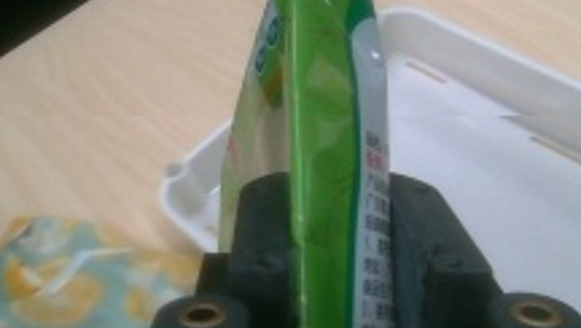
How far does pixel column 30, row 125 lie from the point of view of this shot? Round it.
about 49 centimetres
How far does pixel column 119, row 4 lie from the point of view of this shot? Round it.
about 57 centimetres
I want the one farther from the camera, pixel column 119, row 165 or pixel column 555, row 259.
pixel column 119, row 165
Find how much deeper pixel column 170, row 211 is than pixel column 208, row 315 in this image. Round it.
about 28 centimetres
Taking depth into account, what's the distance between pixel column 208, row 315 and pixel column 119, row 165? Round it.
about 39 centimetres
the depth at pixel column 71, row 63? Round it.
about 53 centimetres
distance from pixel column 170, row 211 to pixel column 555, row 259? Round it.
about 22 centimetres
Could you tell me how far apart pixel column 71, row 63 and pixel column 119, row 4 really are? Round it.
about 8 centimetres
